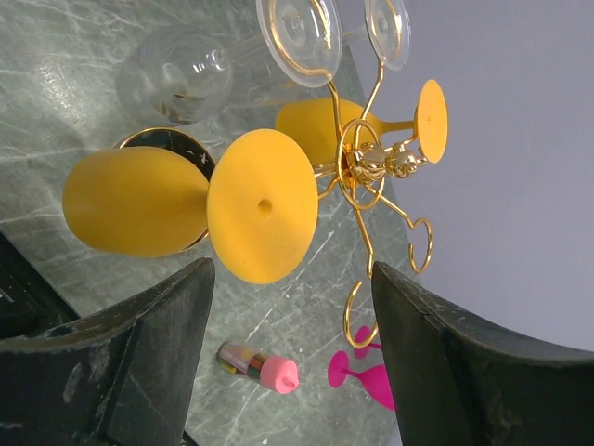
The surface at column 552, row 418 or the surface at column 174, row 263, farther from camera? surface at column 174, row 263
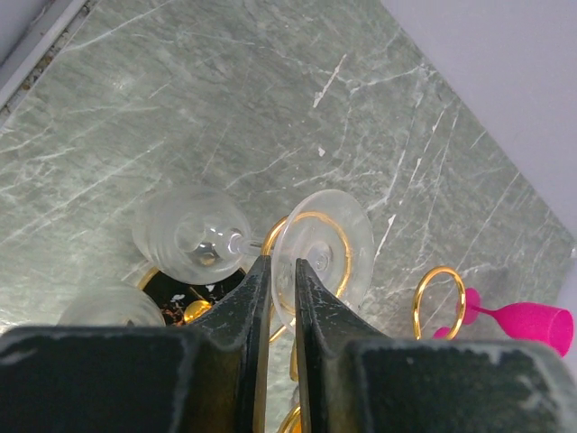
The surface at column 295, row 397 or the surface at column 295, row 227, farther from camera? surface at column 295, row 397
